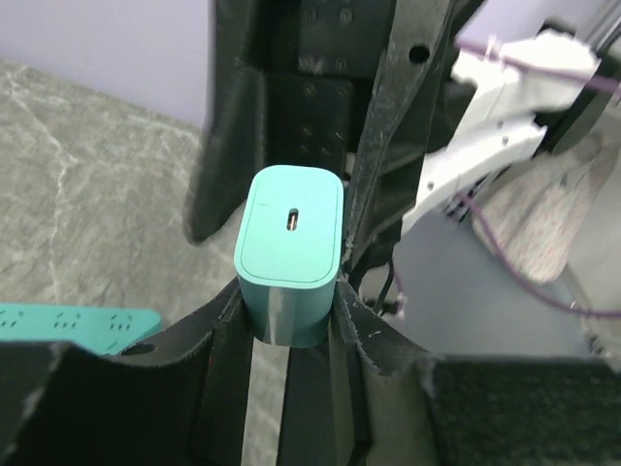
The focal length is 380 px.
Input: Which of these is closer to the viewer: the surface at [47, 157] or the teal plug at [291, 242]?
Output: The teal plug at [291, 242]
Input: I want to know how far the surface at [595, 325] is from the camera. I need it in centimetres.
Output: 67.6 centimetres
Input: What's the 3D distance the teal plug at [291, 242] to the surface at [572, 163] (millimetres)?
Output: 706 millimetres
